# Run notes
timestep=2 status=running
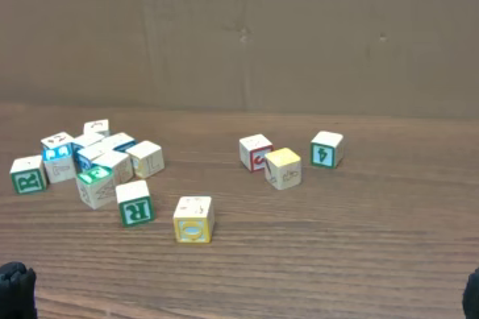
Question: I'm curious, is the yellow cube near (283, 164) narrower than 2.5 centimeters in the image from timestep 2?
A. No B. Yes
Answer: A. No

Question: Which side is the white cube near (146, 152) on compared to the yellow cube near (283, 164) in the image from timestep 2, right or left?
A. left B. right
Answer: A. left

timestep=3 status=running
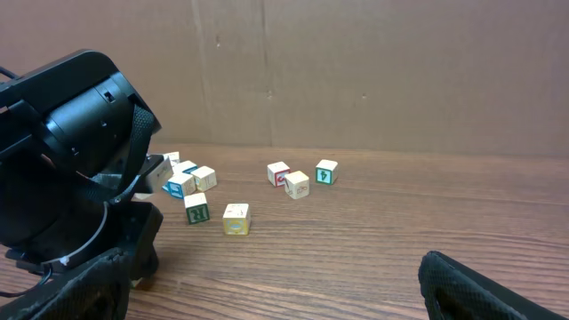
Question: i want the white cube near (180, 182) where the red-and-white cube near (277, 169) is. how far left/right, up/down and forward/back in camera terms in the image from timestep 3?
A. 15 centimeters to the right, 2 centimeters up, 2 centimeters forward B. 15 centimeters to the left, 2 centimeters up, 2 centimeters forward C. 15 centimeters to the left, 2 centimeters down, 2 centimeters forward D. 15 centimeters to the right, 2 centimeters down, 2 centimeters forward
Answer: A. 15 centimeters to the right, 2 centimeters up, 2 centimeters forward

